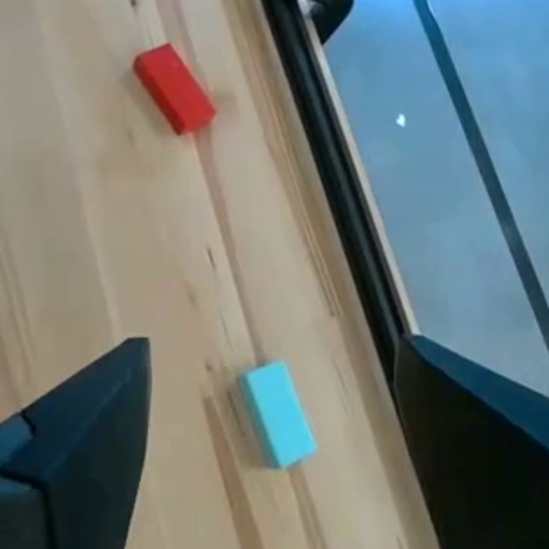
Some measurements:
The small light blue block @ 268,385 wider than 7 cm? Answer yes or no. -> No
If the red block @ 163,71 had to go to where the small light blue block @ 268,385 is, what would the move be in the camera's left/right, up/down and forward/back directions? (Unit: centimetres) -> right: 7.0 / down: 20.9 / back: 3.9
